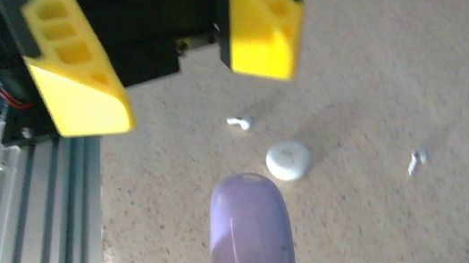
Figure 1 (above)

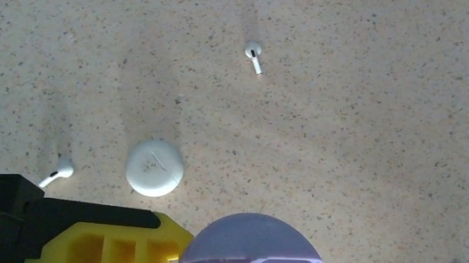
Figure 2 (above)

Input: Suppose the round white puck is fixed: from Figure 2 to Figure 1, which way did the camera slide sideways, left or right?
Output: Left
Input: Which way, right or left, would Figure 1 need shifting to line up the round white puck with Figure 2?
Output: Left
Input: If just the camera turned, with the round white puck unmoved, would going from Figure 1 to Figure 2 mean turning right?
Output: Yes
